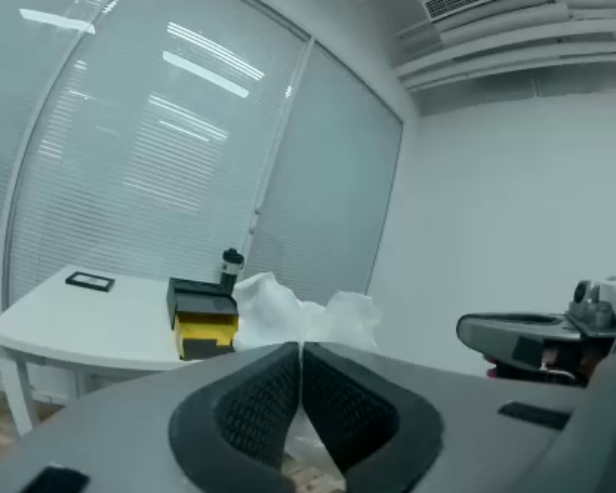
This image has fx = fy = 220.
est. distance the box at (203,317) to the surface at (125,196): 0.59 meters
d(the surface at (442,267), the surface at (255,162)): 1.32 meters
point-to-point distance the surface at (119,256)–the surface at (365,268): 1.50 meters
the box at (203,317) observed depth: 0.59 meters
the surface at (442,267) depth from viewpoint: 1.38 meters
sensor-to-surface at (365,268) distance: 1.65 meters
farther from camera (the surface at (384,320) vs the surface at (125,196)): the surface at (384,320)
